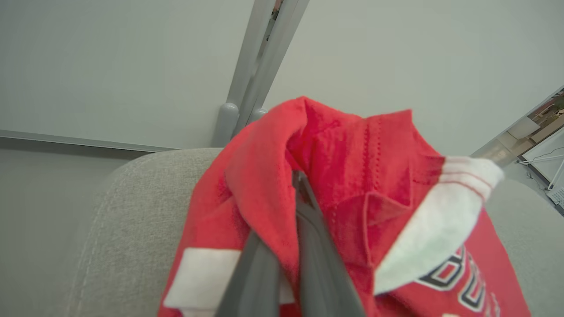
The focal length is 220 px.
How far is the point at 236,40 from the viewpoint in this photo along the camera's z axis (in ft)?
1.203

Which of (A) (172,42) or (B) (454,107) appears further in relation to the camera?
(B) (454,107)

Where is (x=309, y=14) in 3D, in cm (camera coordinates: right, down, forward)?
(4.7, -24.6, 36.3)

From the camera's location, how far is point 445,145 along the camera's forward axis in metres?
0.776

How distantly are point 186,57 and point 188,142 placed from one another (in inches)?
7.98

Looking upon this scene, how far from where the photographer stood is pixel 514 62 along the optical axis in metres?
0.540

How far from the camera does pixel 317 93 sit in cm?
49.1

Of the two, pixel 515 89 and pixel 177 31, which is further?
pixel 515 89

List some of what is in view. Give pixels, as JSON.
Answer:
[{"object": "red jersey", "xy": [353, 176]}]

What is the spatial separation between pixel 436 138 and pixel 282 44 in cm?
64.7

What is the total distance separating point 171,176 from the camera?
0.179 m

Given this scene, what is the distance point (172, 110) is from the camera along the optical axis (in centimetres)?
43.2

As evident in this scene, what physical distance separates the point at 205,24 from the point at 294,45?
15.5cm

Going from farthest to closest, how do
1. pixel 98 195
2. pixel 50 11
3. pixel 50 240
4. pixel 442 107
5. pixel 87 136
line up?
pixel 442 107
pixel 87 136
pixel 50 240
pixel 50 11
pixel 98 195

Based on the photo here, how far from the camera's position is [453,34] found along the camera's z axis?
44.1cm

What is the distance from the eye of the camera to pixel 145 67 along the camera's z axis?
0.359 metres

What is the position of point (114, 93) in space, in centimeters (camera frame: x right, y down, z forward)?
(-30.0, -11.6, 37.7)

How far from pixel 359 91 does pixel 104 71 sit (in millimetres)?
506
